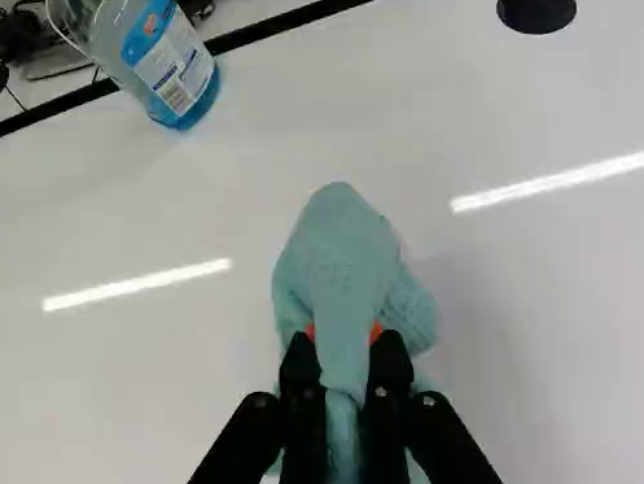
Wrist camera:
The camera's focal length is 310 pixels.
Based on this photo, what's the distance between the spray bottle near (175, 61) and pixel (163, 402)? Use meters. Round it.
0.37
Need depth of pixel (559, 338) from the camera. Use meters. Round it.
0.25
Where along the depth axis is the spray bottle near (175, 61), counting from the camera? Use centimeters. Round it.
38
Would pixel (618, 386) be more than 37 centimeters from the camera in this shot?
no
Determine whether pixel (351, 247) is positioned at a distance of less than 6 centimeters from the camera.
no
